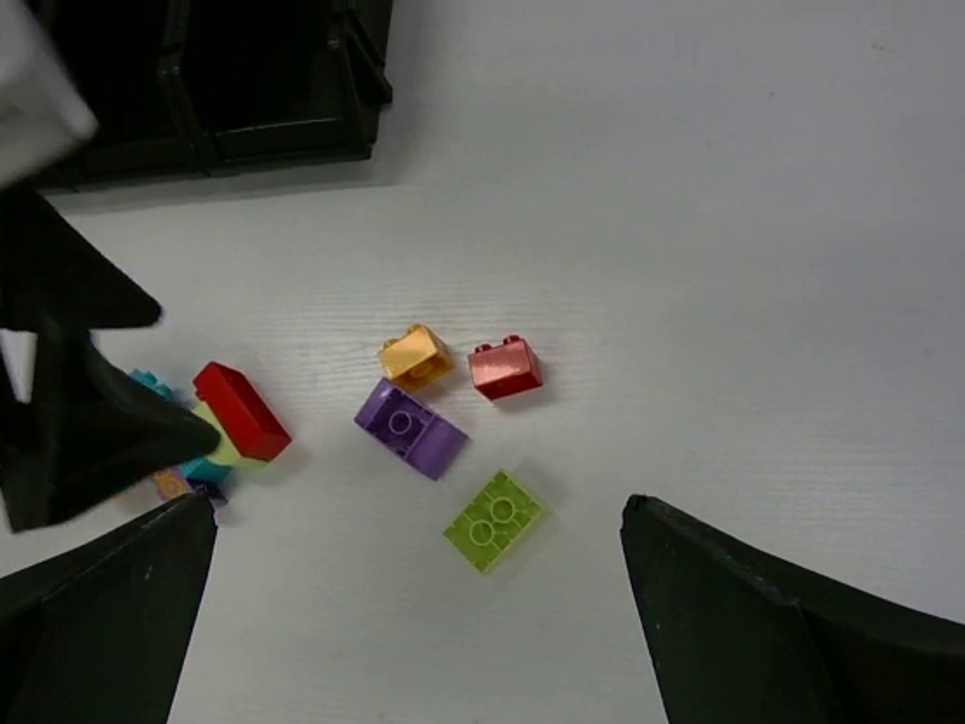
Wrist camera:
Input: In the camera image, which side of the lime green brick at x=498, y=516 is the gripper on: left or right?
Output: left
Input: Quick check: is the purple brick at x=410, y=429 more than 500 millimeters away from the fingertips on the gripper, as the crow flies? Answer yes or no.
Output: No
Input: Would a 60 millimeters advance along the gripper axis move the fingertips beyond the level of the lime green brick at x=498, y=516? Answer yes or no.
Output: No
